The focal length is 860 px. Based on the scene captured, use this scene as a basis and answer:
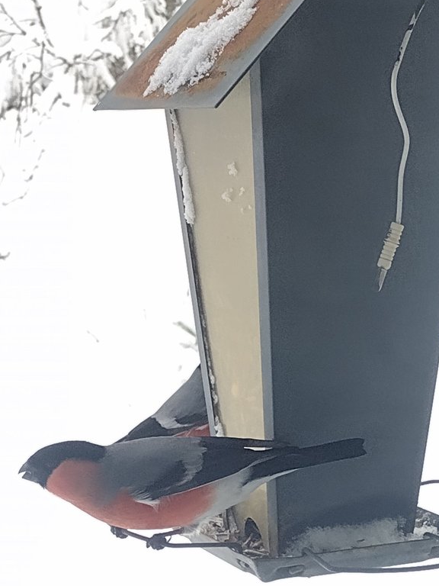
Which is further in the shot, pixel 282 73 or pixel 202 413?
pixel 202 413

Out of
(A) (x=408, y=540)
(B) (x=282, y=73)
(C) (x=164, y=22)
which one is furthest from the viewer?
(C) (x=164, y=22)

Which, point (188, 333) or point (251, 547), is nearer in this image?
point (251, 547)

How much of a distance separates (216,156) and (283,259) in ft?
0.45

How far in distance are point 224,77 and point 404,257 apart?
295 millimetres

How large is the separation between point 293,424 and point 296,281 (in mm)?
150

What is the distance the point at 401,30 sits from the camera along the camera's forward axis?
0.82 m

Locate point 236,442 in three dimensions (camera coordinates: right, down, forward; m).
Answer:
(0.02, 0.14, 0.82)

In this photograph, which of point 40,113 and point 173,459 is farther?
point 40,113

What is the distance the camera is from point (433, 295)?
913 millimetres

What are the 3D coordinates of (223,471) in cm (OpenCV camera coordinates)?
(0, 17, 81)

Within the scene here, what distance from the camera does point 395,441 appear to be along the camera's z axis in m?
0.94

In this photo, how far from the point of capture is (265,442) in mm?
843

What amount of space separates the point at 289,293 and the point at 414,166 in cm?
18

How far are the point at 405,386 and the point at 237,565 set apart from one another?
262 mm

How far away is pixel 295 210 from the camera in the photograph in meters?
0.81

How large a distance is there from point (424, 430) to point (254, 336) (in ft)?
0.79

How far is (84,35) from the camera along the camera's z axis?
211cm

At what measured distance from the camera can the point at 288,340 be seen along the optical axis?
0.85 metres

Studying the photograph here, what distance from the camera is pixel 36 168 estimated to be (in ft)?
6.98

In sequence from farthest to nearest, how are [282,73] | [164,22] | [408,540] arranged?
[164,22]
[408,540]
[282,73]

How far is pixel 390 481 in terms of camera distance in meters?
0.95

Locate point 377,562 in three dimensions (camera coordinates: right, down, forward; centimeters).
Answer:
(16, 27, 87)
